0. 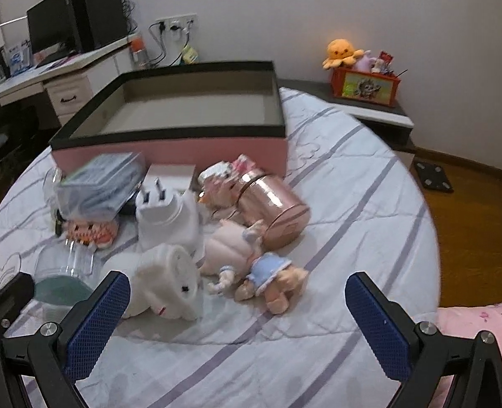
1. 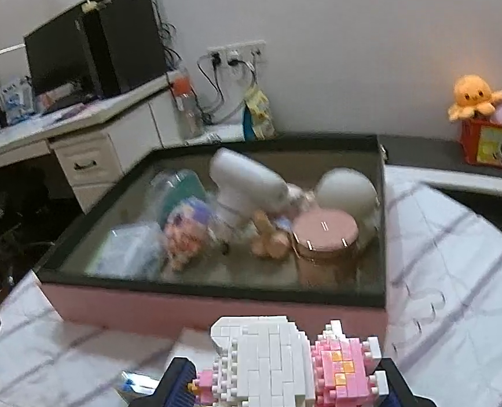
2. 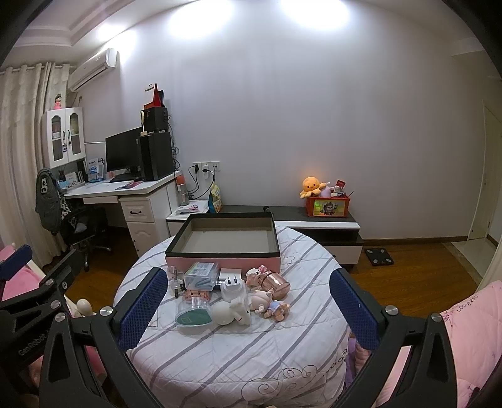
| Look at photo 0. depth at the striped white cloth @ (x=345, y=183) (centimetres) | 25.1 |
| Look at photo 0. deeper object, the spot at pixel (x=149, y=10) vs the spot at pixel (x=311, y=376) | spot at pixel (x=149, y=10) |
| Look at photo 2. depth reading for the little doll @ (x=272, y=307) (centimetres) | 32.6 |
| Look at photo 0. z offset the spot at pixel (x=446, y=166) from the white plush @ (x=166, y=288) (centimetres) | 127.2 |
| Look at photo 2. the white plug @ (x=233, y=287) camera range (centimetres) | 35.0 |
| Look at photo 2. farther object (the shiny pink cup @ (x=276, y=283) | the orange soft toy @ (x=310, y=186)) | orange soft toy |
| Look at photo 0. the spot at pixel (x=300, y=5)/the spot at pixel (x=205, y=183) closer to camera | spot at pixel (x=205, y=183) |
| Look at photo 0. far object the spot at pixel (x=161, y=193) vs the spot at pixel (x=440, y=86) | spot at pixel (x=440, y=86) |
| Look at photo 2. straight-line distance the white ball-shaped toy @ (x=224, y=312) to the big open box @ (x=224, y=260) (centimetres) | 14.8 |
